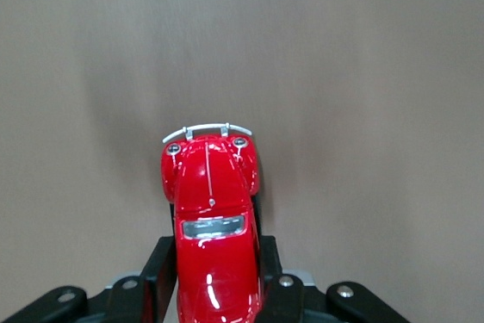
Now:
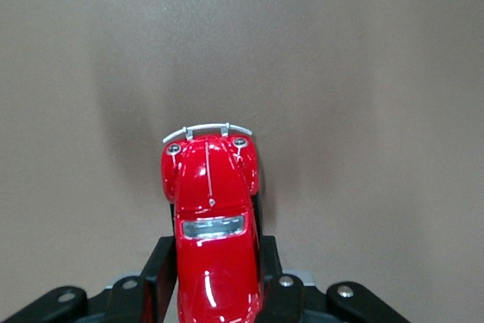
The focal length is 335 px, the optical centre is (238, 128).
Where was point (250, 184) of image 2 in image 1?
on the gripper
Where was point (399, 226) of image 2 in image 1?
out of view
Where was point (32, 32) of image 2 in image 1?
[59, 242]
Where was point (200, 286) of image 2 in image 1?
moved
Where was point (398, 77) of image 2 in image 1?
[405, 276]
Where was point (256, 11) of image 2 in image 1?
[274, 221]
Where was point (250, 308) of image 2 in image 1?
moved
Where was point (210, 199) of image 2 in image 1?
moved
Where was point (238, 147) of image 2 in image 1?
moved
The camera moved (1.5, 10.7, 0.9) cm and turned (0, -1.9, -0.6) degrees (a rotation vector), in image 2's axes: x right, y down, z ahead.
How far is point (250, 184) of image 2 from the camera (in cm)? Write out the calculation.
In image 1: it moves with the camera, so can't triangulate
Estimated depth ≈ 14.5 cm
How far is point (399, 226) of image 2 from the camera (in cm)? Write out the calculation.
In image 1: out of view, so can't triangulate
Estimated depth ≈ 17.2 cm
